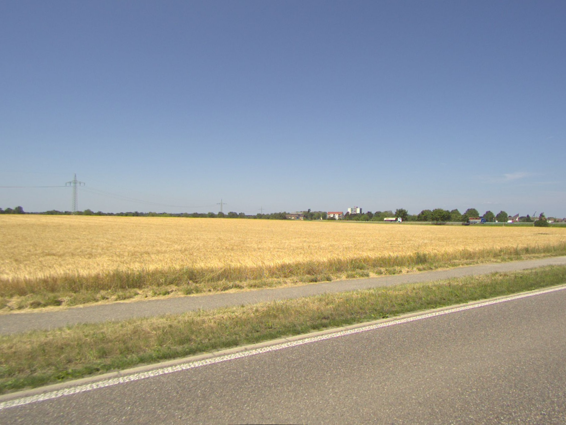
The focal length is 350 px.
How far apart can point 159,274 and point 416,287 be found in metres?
7.27

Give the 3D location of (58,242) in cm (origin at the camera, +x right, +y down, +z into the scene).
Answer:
(-1351, 171, 2038)

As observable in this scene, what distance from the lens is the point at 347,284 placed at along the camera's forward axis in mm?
10499

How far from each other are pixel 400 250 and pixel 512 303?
10.3 m

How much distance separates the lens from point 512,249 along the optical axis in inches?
881

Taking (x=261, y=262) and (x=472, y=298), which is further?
(x=261, y=262)

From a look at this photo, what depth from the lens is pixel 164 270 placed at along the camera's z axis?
1075 cm

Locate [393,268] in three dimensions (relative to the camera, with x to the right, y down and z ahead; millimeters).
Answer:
(4440, 2179, 14151)

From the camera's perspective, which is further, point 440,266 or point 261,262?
point 440,266

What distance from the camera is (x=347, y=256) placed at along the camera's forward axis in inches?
584

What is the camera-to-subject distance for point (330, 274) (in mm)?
12630

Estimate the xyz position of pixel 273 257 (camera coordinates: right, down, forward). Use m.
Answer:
(-0.36, 1.62, 13.05)

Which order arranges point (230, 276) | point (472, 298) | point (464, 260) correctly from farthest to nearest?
point (464, 260) > point (230, 276) > point (472, 298)

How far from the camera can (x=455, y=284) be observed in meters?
8.08

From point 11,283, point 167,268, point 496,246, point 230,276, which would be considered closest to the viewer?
point 11,283

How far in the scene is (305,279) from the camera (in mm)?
11820

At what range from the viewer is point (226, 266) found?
11.8 m

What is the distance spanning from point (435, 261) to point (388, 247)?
210cm

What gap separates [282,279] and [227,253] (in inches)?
138

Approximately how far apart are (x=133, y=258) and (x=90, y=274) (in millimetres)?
2253

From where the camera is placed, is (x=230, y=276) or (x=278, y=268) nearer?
(x=230, y=276)

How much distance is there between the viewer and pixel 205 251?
14629 mm

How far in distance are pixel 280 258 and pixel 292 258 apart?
552mm
